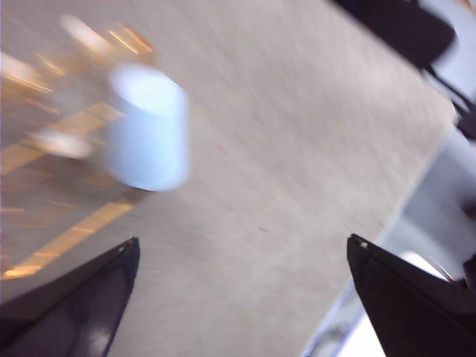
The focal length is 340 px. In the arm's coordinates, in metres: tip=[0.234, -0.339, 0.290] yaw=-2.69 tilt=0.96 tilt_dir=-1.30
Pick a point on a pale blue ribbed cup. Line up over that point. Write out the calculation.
Pale blue ribbed cup: pixel (147, 140)
Going straight down, the gripper lands at: (181, 343)
Error right in the picture ≈ -0.059 m
Error up in the picture ≈ 0.164 m
Picture right, in the arm's axes = (cos(yaw), sin(yaw)) = (cos(-2.69), sin(-2.69)) = (-0.900, -0.436)
Picture up, in the arm's axes = (-sin(yaw), cos(yaw)) = (0.436, -0.900)
Move = error right × picture right + error up × picture up = -0.059 × (-0.900, -0.436) + 0.164 × (0.436, -0.900) = (0.125, -0.122) m
Target = tip + move = (0.234, -0.339) + (0.125, -0.122) = (0.359, -0.461) m
Distance to move = √(0.125² + (-0.122)²) = 0.175 m
Already lined up (within 0.02 m)? 0.175 ≥ 0.02, so no
